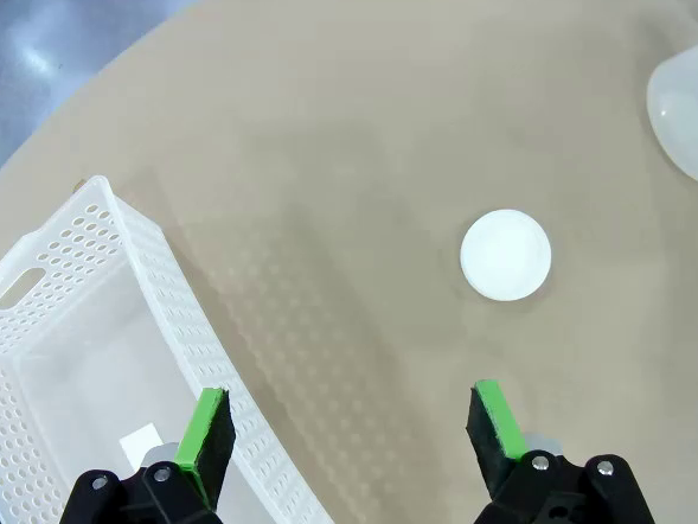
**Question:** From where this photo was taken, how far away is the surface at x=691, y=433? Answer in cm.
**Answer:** 21.4

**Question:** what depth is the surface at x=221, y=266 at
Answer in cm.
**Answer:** 26.5

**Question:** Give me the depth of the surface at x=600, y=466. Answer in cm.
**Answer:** 8.4

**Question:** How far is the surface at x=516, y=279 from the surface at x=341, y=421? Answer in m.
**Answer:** 0.133

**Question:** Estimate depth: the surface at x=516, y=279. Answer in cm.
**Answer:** 23.7

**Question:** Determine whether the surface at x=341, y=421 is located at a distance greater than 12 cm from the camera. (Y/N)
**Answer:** Y.

